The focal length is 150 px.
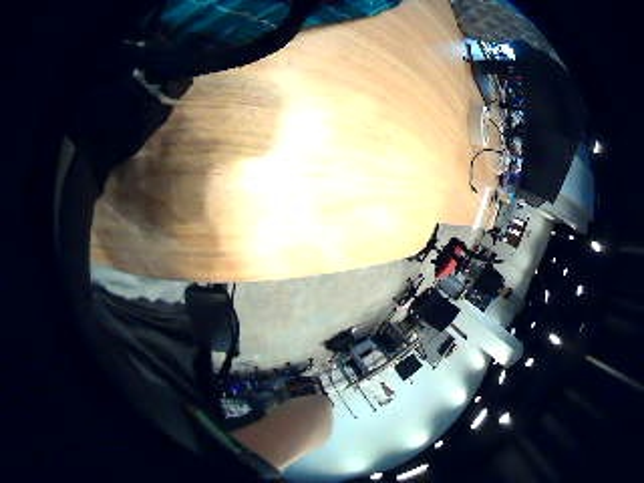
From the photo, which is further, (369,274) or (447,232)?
(447,232)

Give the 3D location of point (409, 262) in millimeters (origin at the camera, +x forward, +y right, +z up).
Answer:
(1908, 1144, -584)

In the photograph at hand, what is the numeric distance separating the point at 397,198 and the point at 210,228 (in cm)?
14.5

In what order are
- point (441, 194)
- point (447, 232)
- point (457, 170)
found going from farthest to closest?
1. point (447, 232)
2. point (457, 170)
3. point (441, 194)

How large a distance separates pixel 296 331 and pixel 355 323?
952mm

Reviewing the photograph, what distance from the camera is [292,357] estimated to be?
1681mm

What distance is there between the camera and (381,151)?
0.345ft

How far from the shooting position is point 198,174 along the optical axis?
0.06 meters

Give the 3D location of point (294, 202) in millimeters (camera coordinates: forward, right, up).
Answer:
(93, -18, 11)

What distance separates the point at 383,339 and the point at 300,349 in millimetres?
2011

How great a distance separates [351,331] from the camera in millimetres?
2042

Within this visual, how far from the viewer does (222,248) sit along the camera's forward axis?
8.4 cm

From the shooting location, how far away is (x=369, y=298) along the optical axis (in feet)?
5.94

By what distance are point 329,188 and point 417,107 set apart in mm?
109

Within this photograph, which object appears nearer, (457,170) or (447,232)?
(457,170)

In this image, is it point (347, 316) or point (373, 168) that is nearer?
point (373, 168)

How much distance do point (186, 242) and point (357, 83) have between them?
0.469 feet

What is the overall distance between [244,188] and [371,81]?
0.11 m

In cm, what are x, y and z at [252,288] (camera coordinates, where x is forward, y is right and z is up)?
(100.6, -52.7, -50.3)

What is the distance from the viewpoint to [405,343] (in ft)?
7.68

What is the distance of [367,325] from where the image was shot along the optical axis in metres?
2.24

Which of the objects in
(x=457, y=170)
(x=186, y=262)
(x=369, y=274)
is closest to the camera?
(x=186, y=262)

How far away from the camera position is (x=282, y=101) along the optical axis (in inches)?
2.60
